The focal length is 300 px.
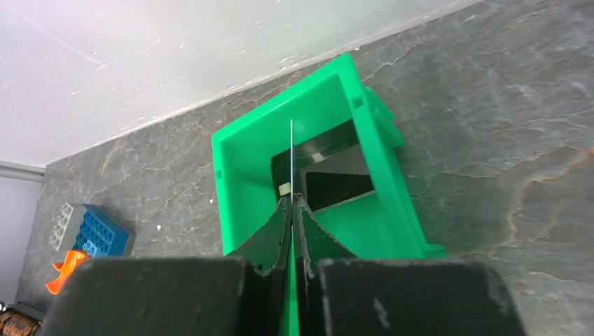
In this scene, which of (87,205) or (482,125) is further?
(87,205)

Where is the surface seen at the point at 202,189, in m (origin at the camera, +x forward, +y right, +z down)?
(0.345, -0.107, 0.023)

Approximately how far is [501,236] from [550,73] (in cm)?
10.6

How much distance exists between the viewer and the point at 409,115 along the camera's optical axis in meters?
0.230

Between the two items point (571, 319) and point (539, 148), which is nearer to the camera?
point (571, 319)

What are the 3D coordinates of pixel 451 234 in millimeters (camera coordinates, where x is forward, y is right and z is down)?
(196, 102, 42)

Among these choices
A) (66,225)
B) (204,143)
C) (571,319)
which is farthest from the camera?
(66,225)

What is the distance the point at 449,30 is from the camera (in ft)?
0.744

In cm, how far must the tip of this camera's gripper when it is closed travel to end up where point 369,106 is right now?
6.7

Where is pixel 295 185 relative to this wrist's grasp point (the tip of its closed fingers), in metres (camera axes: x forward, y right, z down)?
(0.095, 0.001, -0.004)

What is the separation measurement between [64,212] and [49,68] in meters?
0.214

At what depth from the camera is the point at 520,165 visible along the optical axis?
183 mm

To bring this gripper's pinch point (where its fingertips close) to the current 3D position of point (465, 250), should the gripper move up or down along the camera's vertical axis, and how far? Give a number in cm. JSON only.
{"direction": "down", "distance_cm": 3.4}

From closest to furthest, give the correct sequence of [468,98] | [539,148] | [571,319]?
[571,319] → [539,148] → [468,98]

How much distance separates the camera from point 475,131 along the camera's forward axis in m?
0.201

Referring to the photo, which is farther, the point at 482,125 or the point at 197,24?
the point at 197,24

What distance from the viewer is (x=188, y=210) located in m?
0.351

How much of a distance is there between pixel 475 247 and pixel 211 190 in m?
0.255

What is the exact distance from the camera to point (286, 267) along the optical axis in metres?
0.072

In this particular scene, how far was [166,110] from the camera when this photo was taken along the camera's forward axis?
0.406m

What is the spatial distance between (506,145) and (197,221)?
0.964 feet

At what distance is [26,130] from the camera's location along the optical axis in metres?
0.482

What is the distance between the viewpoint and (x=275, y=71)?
31.5cm

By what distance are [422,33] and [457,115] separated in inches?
3.00

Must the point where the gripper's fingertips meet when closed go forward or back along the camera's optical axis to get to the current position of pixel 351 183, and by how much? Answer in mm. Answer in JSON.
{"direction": "forward", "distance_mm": 74}

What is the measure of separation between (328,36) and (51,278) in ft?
1.974

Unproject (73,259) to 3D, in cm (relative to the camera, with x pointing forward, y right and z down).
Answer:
(39.5, -29.2, 11.9)
